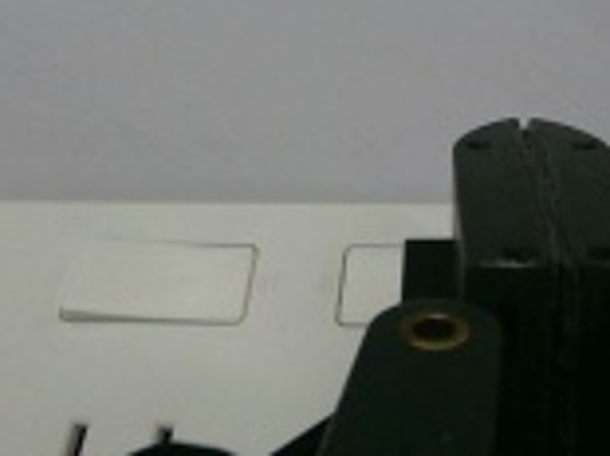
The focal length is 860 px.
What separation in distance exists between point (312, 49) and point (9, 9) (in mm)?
79

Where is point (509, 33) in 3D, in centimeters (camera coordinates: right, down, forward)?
(4.6, -4.4, 18.6)

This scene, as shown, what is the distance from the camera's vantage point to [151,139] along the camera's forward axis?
0.19 m

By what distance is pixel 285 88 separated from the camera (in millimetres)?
190

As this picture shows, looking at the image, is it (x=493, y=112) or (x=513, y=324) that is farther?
(x=493, y=112)

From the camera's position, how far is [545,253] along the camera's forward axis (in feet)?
0.25

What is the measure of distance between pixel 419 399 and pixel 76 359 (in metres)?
0.09

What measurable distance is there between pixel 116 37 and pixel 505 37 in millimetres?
92

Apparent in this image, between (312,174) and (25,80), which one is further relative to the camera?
(25,80)

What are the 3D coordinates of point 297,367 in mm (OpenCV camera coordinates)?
(0, 20, 130)

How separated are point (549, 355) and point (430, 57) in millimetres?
122

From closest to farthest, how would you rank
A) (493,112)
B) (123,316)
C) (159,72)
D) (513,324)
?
(513,324) < (123,316) < (493,112) < (159,72)

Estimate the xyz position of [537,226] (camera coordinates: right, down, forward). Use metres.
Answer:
(0.022, 0.000, 0.079)

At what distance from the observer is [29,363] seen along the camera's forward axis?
139 mm

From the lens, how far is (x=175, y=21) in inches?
8.17

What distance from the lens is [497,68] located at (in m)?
0.18

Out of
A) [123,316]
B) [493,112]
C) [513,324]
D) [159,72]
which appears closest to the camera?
[513,324]

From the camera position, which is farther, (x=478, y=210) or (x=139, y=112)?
(x=139, y=112)

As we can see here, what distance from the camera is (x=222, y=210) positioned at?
0.15 m

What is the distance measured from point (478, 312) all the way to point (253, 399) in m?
0.06

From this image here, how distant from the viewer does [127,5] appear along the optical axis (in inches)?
8.40

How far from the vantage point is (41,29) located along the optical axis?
21.5 cm
